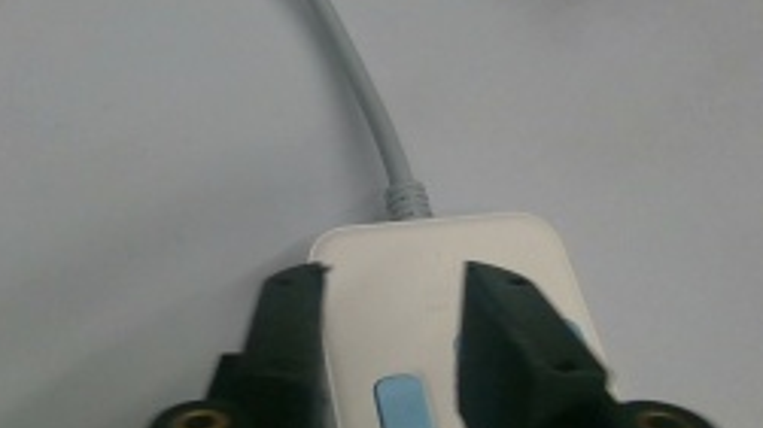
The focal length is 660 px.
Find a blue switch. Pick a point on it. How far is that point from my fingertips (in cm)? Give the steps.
Where the fingertips would meet: pixel (390, 320), depth: about 11.4 cm
Blue switch: pixel (399, 390), depth: about 15.1 cm
Ahead = object depth - fingertip depth = 15.1 - 11.4 = 3.7 cm
Right of the fingertips: about 0.5 cm
Down from the fingertips: about 1.8 cm
Total distance = sqrt(ahead^2 + right^2 + down^2) = sqrt(3.7^2 + 0.5^2 + 1.8^2) = 4.1 cm
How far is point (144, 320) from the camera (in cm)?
18.0
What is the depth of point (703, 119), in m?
0.247
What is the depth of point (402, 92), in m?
0.231
